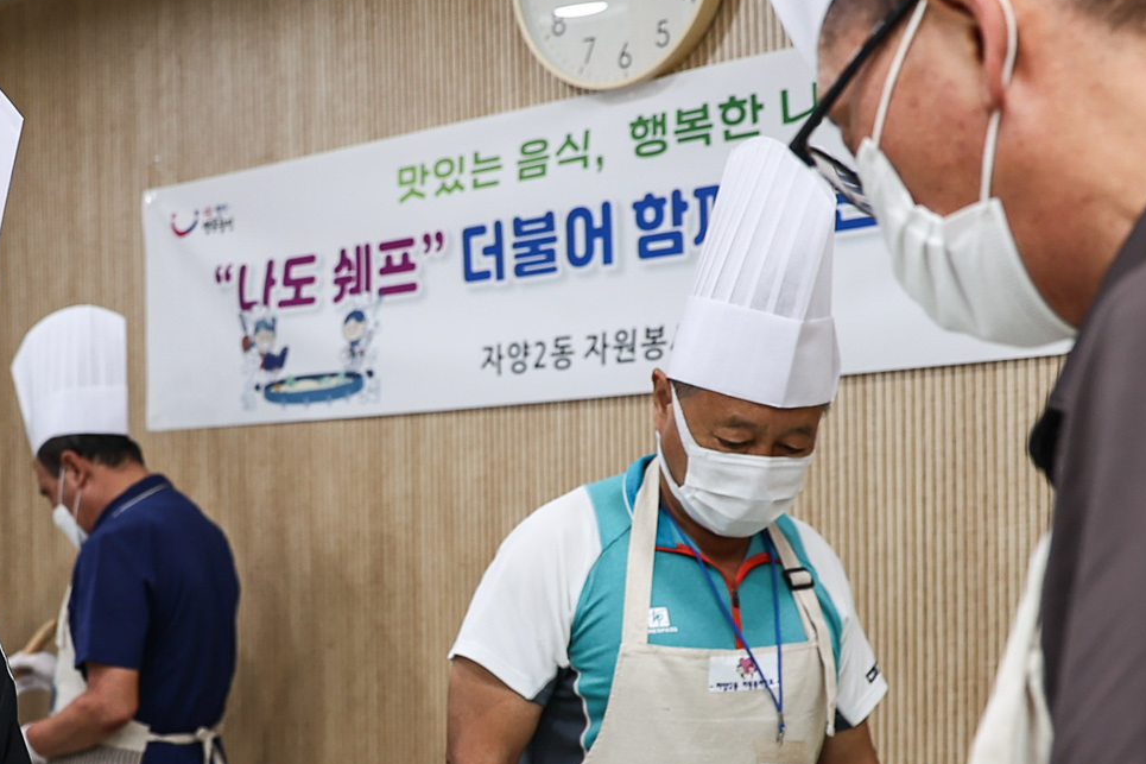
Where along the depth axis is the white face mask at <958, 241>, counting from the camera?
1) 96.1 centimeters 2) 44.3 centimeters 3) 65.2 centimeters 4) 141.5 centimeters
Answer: 1
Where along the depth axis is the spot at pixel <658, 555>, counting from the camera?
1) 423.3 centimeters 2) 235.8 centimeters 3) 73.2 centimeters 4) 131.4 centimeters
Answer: 2
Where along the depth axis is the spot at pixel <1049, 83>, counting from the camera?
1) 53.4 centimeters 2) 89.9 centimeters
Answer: 2
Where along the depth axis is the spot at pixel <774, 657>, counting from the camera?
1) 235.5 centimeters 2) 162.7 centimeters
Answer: 1
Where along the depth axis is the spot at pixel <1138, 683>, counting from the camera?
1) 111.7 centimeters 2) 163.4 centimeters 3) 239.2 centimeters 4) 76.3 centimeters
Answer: 4
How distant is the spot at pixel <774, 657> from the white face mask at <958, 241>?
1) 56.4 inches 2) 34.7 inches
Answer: 1
